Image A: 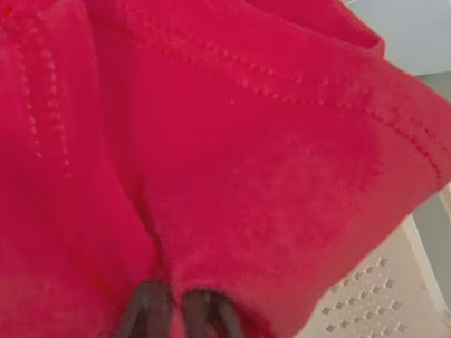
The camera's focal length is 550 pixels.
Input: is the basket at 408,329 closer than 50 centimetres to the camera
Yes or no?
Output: yes
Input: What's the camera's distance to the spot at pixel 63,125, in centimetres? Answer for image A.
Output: Roughly 10.6 centimetres from the viewpoint.
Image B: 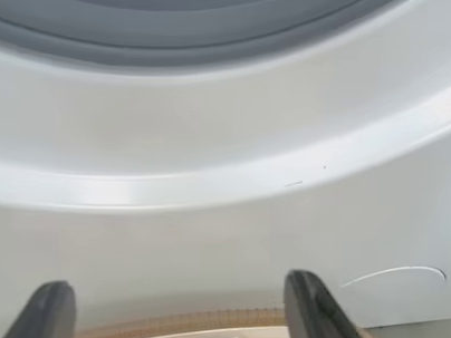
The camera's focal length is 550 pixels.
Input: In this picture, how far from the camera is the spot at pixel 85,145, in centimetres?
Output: Close to 27.4 centimetres.
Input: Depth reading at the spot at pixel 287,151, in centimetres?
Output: Depth: 30.3 centimetres.
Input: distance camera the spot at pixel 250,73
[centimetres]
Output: The camera is 26.1 centimetres from the spot at pixel 250,73.
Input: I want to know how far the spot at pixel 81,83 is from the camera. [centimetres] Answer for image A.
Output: 10.7 centimetres, roughly.
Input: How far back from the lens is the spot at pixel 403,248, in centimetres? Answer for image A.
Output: Depth: 27.9 centimetres.
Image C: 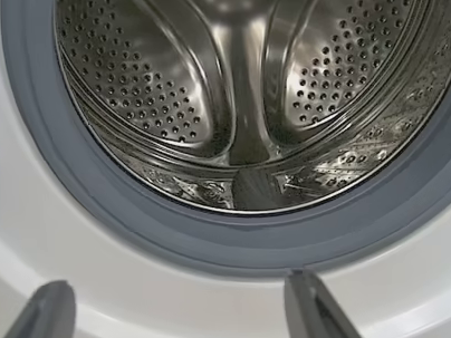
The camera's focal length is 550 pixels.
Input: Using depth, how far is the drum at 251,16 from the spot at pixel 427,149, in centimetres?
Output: They're about 32.1 centimetres apart.
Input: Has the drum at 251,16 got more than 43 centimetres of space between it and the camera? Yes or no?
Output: yes
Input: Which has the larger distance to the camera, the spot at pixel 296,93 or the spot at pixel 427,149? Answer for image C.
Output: The spot at pixel 296,93 is more distant.
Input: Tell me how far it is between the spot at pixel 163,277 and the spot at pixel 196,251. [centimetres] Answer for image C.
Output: Close to 3.4 centimetres.
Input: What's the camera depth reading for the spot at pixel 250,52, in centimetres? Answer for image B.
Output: Roughly 25.1 centimetres from the viewpoint.
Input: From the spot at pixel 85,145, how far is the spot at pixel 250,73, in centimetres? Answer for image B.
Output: My estimate is 9.0 centimetres.
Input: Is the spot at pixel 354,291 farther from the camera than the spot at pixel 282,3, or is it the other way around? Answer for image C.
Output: Farther: the spot at pixel 282,3
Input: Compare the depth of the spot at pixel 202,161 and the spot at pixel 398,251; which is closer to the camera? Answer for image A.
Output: The closer one is the spot at pixel 202,161.
